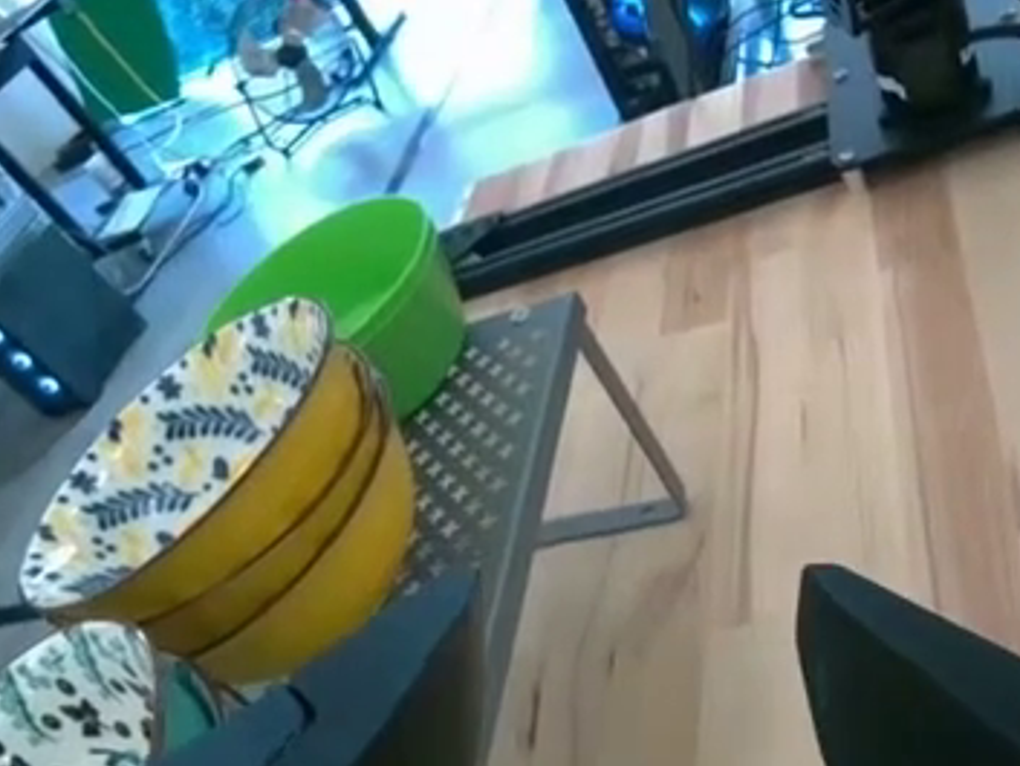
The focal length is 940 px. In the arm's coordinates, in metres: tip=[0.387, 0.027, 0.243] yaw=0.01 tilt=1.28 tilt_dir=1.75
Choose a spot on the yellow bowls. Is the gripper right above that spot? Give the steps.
Yellow bowls: at (223, 513)
Where the gripper would land: below the image
Error right in the image ≈ -0.119 m
Error up in the image ≈ 0.098 m
Image right, in the arm's axes = (cos(yaw), sin(yaw)) = (cos(0.01), sin(0.01)) = (1.000, 0.010)
Image up, in the arm's axes = (-sin(yaw), cos(yaw)) = (-0.010, 1.000)
Move = error right * image right + error up * image up = -0.119 * (1.000, 0.010) + 0.098 * (-0.010, 1.000) = (-0.120, 0.097) m
Goal = tip + move = (0.387, 0.027) + (-0.120, 0.097) = (0.267, 0.124) m
Distance to move = sqrt((-0.120)^2 + 0.097^2) = 0.154 m
Lined up (within 0.02 m)? 0.154 >= 0.02, so no
